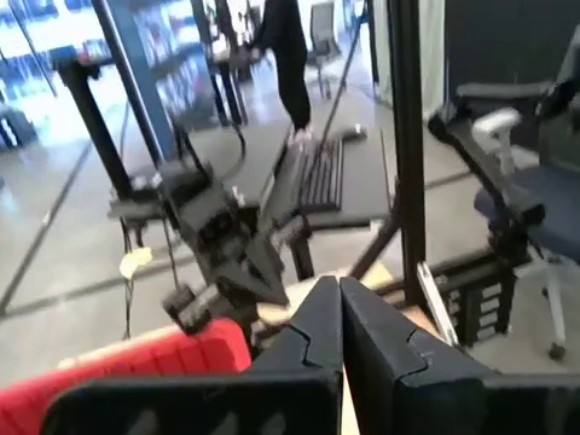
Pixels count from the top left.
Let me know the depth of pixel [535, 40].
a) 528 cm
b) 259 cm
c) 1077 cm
b
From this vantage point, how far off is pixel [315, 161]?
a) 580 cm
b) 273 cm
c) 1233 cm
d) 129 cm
d
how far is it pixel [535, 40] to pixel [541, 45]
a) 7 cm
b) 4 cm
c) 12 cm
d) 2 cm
a
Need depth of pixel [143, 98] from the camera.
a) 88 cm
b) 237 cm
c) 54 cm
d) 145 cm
a
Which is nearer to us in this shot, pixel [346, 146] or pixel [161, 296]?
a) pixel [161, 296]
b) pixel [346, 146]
b
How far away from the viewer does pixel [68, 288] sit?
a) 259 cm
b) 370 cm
a
